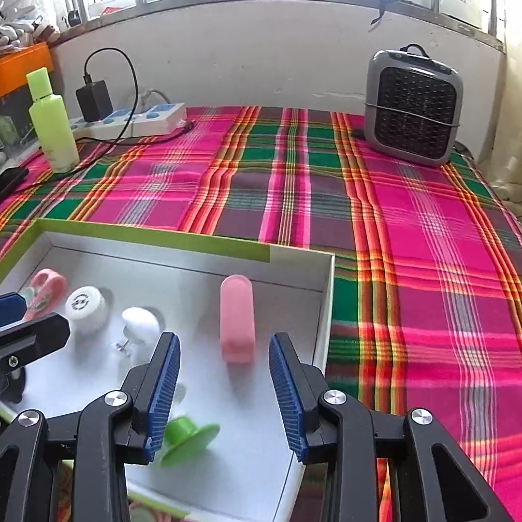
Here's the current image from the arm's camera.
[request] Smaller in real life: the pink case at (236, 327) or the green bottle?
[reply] The pink case.
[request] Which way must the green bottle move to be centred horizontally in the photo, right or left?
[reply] Right.
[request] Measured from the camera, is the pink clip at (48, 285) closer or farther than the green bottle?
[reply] Closer.
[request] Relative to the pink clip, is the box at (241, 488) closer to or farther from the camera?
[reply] Closer.
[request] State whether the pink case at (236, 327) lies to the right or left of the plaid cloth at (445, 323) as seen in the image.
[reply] Left.
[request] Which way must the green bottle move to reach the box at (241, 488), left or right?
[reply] Right.
